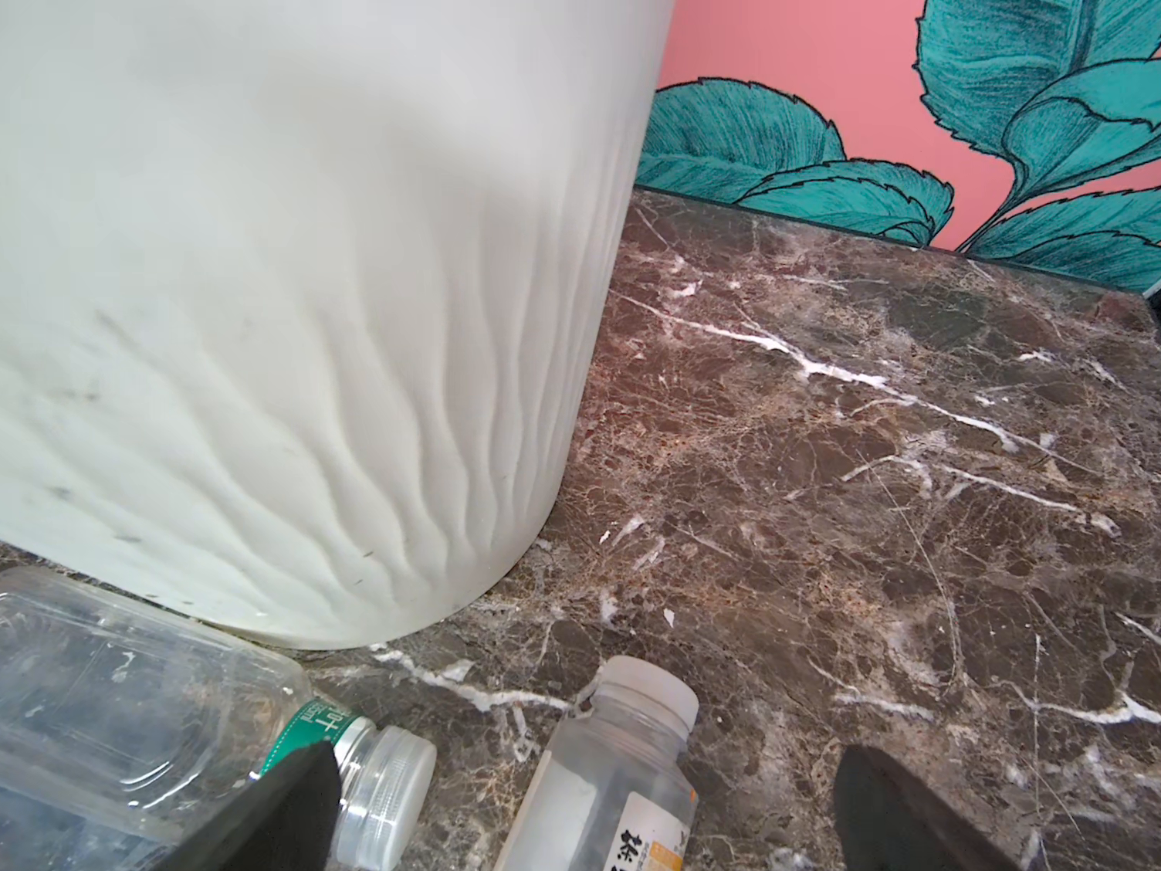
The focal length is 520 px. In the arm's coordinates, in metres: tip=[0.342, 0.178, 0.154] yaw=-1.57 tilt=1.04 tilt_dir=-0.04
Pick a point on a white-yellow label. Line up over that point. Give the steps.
White-yellow label: at (643, 866)
Going straight down, the gripper lands at: (559, 802)
Gap right in the image ≈ 0.026 m
Gap up in the image ≈ -0.017 m
Image right, in the arm's axes = (cos(yaw), sin(yaw)) = (cos(-1.57), sin(-1.57)) = (0.001, -1.000)
Image up, in the arm's axes = (-sin(yaw), cos(yaw)) = (1.000, 0.001)
Move = gap right * image right + gap up * image up = 0.026 * (0.001, -1.000) + (-0.017) * (1.000, 0.001) = (-0.017, -0.026) m
New position = tip + move = (0.342, 0.178) + (-0.017, -0.026) = (0.325, 0.152) m
Length of the move = sqrt((-0.017)^2 + (-0.026)^2) = 0.031 m
Lined up before the move (within 0.02 m)? 0.031 >= 0.02, so no
